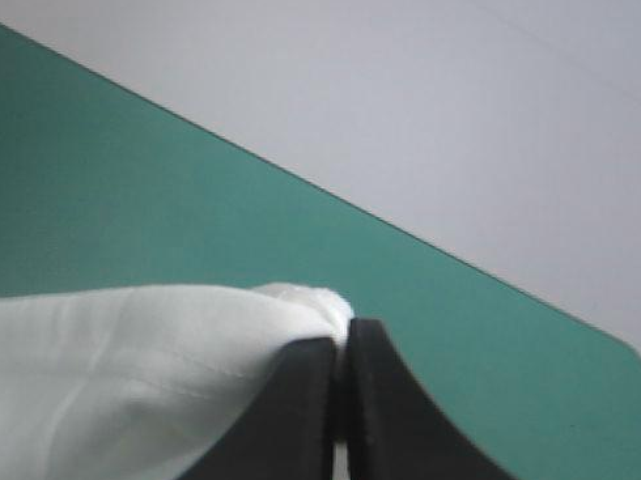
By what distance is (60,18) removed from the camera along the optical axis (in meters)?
0.49

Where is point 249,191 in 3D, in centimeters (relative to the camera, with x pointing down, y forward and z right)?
(-3.8, 50.7, -5.6)

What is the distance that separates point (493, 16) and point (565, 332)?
0.38 metres

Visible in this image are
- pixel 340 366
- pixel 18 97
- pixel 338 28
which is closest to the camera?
pixel 340 366

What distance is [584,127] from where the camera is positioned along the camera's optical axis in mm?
734

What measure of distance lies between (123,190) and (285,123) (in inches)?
5.98

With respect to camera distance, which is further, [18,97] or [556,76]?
[556,76]

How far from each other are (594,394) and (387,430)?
54.9cm

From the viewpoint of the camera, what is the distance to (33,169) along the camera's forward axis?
43.8 cm

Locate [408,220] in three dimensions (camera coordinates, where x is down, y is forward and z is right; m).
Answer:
(-0.017, 0.559, 0.077)

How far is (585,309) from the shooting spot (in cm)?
61.2

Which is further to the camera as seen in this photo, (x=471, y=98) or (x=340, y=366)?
(x=471, y=98)

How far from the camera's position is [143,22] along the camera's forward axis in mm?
522

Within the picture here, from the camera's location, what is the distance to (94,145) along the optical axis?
466 millimetres

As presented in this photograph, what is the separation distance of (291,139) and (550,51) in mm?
406

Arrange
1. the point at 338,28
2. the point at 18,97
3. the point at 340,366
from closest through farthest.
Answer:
the point at 340,366, the point at 18,97, the point at 338,28

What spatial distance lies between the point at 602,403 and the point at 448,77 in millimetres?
341

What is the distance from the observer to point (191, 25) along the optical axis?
542 mm

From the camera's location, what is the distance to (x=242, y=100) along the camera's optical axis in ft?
1.75

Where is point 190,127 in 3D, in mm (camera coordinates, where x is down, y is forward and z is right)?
(-89, 507, -103)

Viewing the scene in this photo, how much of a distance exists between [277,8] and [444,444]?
572mm

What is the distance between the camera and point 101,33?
502 millimetres

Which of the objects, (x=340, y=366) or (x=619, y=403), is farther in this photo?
(x=619, y=403)
